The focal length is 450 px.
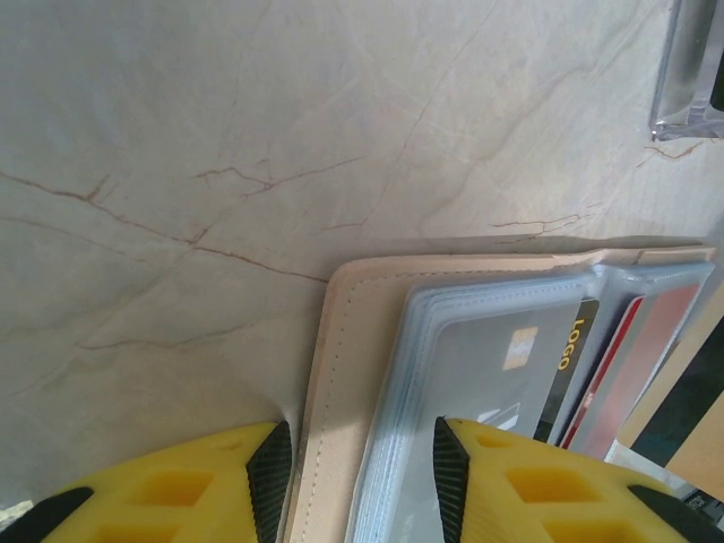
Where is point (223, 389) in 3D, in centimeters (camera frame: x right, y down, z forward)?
(-2.4, 2.1, 7.9)

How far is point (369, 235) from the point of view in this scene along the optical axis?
0.082 meters

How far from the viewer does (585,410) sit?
5.54 inches

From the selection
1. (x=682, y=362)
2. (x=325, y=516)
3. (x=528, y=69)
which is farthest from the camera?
(x=682, y=362)

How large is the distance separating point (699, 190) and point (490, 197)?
0.309 feet

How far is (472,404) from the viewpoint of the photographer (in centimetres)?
10.4

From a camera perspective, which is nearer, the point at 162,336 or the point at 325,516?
the point at 162,336

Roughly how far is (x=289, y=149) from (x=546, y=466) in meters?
0.063

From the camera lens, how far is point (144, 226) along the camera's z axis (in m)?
0.061

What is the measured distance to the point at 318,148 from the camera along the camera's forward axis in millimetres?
70

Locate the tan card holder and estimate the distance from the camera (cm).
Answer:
[339, 373], 8.8 cm

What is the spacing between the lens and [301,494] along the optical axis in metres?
0.100

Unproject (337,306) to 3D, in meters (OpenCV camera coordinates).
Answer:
(-0.003, 0.006, 0.081)

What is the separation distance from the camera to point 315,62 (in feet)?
0.210

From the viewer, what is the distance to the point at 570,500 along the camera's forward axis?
64 millimetres

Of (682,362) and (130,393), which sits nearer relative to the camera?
(130,393)

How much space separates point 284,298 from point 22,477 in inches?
1.90

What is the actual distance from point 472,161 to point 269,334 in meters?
0.051

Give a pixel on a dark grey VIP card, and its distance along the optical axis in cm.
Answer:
(498, 373), 10.4 cm
